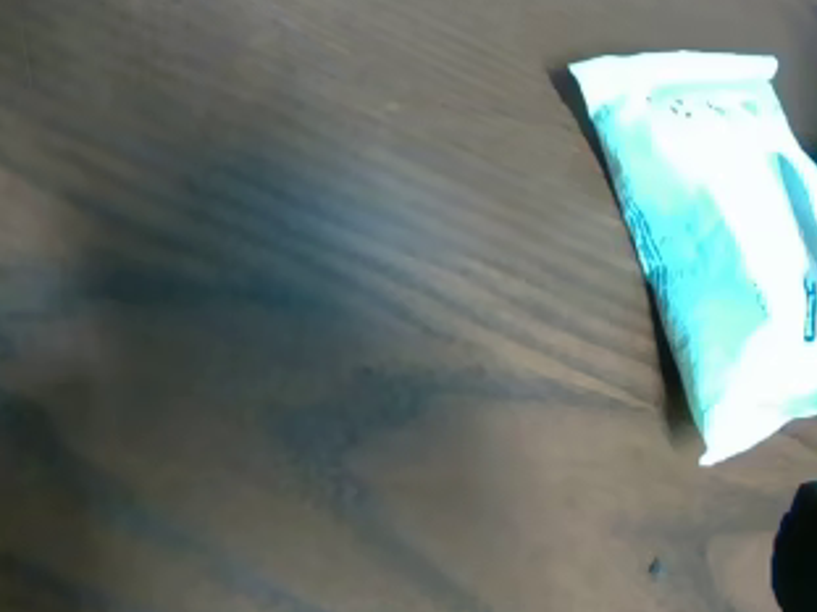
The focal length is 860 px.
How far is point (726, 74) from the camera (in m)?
0.268
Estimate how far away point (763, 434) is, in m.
0.234
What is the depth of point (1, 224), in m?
0.194
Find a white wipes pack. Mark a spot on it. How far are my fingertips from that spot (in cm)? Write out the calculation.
Where the fingertips would meet: at (353, 529), depth: about 9.5 cm
White wipes pack: at (728, 208), depth: about 23.9 cm
Forward = object depth - fingertip depth = 23.9 - 9.5 = 14.4 cm
Right of the fingertips: about 10.4 cm
Down from the fingertips: about -3.9 cm
Distance = sqrt(forward^2 + right^2 + down^2) = sqrt(14.4^2 + 10.4^2 + (-3.9)^2) = 18.2 cm
